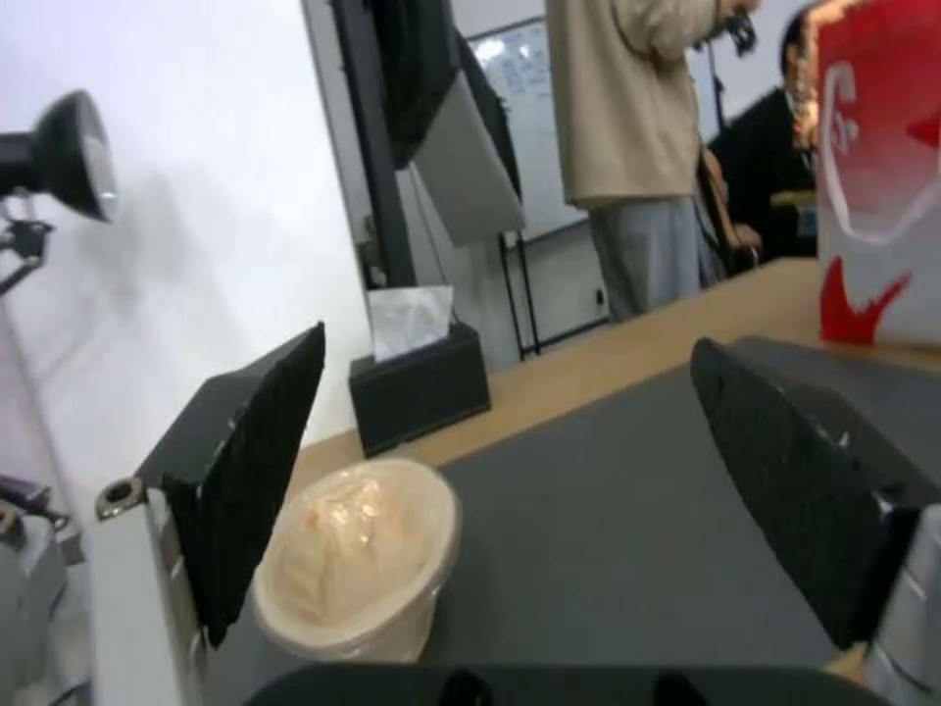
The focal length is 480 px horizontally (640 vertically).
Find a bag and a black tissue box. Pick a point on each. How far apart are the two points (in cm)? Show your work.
Bag: at (880, 55), depth ~ 43.1 cm
Black tissue box: at (410, 395), depth ~ 69.7 cm
Gap in the image plane ~ 52.4 cm
Depth gap = 69.7 - 43.1 = 26.6 cm
Distance = sqrt(gap in the image plane**2 + depth gap**2) = sqrt(52.4**2 + 26.6**2) = 58.8 cm
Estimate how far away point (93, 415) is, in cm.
77.3
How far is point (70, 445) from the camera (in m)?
0.770
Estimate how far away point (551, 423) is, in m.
0.621
